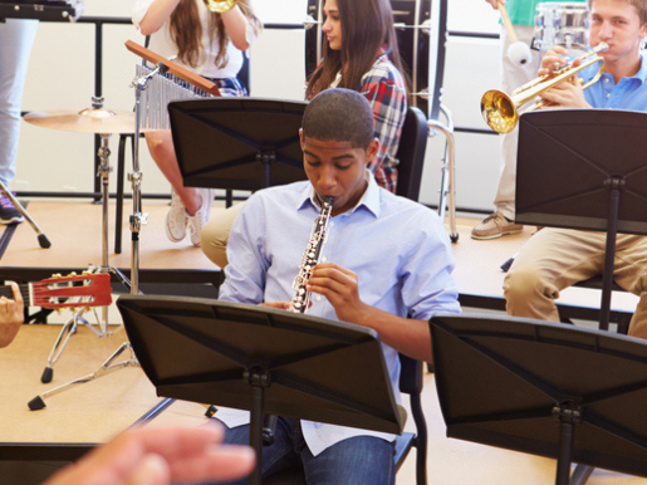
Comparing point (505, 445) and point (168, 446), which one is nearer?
point (168, 446)

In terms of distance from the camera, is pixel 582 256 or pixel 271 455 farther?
pixel 582 256

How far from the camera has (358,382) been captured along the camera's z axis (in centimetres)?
225

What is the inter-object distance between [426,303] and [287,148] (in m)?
0.96

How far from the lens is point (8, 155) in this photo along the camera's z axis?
533cm

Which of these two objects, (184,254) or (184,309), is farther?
(184,254)

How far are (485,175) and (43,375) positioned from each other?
3.38 m

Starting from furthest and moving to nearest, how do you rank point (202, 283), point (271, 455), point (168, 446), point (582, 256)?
point (202, 283) → point (582, 256) → point (271, 455) → point (168, 446)

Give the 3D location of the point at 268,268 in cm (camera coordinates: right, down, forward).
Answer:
(-15, 7, 311)

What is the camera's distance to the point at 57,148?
7.28 meters

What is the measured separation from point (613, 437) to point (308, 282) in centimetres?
86

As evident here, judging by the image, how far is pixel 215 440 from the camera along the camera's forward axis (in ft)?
2.53

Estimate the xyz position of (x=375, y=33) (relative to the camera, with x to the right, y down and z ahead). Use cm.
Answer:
(18, -74, 397)

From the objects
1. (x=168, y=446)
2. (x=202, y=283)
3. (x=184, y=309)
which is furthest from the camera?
(x=202, y=283)

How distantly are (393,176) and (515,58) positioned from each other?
1630mm

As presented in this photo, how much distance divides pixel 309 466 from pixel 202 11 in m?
2.50

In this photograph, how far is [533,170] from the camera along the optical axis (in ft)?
10.6

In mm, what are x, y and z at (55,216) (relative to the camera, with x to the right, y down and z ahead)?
(-1325, -127, 5553)

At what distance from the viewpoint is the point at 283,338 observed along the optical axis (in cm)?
225

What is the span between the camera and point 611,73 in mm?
4049

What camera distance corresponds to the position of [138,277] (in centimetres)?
452

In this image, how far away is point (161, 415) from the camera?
11.4 ft

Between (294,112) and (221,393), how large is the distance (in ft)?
4.50
